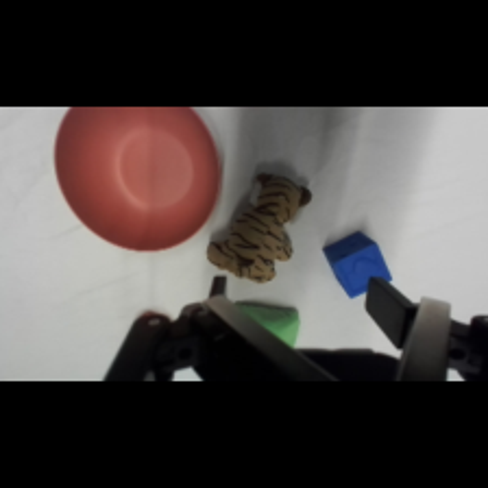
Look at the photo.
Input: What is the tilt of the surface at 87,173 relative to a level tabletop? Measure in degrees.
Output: 66 deg
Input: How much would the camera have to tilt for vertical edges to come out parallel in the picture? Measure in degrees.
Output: 73 deg
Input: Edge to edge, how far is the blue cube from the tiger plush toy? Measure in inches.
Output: 1.6 inches
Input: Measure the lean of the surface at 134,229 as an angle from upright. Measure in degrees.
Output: 26 deg
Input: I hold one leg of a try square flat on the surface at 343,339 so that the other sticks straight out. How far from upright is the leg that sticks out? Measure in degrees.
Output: 0 deg
